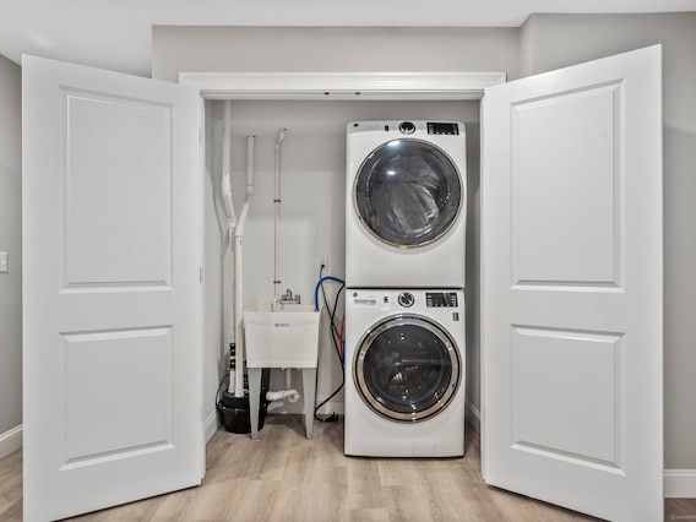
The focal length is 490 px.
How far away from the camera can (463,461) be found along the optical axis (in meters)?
2.68

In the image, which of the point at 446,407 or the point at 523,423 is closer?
the point at 523,423

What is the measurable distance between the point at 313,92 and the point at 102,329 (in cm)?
150

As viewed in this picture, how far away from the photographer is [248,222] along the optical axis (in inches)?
133

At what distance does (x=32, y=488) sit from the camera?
198cm

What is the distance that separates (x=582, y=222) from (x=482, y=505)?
1.33 meters

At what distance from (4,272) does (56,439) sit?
3.86 feet

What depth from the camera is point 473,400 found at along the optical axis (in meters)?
3.25

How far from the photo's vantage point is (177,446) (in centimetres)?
226

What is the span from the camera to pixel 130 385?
2.15 meters

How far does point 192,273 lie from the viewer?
2.29 m

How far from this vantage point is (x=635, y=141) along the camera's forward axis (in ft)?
6.52

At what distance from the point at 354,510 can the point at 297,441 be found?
2.87ft

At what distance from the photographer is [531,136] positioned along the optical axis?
2206 mm

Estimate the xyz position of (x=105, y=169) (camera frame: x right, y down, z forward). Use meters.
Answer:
(-1.05, -0.40, 2.09)

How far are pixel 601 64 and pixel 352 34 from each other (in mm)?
1163

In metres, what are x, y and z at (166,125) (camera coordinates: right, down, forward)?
(-0.84, -0.62, 2.22)

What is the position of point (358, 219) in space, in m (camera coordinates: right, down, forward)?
(0.06, -0.23, 2.72)

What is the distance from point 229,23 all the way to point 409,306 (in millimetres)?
1736

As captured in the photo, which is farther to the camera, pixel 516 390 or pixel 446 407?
pixel 446 407

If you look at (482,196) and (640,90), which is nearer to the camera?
(640,90)
